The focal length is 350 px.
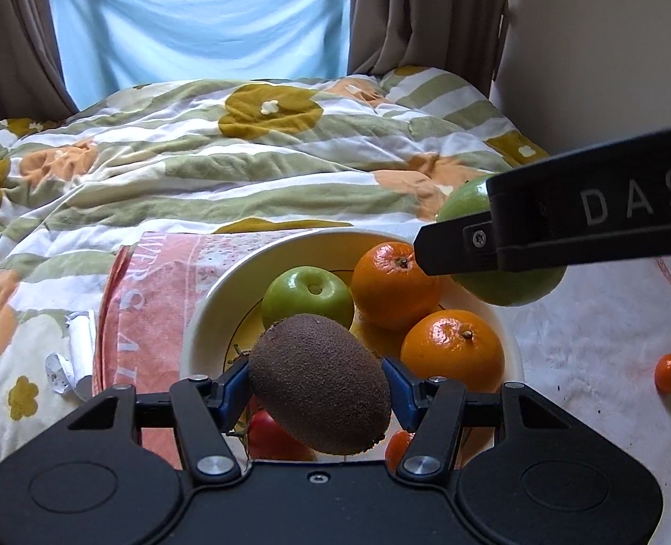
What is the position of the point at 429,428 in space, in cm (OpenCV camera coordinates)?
(2.3, 3.7, 7.6)

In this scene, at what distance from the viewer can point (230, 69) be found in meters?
1.17

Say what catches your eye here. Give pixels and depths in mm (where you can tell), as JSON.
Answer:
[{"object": "small orange fruit", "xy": [670, 373]}, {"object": "brown kiwi", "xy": [320, 385], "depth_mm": 114}, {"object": "pink printed cloth", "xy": [154, 297], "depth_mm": 238}, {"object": "green apple", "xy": [308, 296], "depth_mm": 187}, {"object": "cream bowl", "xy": [202, 320], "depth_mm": 194}, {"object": "white cloth", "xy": [582, 358], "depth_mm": 231}]

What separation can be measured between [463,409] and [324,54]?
148.9 cm

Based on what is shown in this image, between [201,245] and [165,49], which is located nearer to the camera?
[201,245]

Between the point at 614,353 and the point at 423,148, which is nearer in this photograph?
the point at 614,353

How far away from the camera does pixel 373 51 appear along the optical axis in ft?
3.55

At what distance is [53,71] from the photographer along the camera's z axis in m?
0.81

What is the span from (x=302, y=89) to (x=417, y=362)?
33.51 inches

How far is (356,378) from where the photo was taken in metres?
0.12

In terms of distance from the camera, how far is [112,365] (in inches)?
7.49

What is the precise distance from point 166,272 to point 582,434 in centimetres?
27.8

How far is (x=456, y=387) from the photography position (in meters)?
0.10

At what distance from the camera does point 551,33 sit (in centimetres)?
83.5

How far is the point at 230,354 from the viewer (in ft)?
0.68

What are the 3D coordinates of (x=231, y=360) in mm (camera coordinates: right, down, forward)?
(-64, 54, 205)

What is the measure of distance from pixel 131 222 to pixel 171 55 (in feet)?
3.02

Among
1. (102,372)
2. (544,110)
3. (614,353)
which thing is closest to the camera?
(102,372)
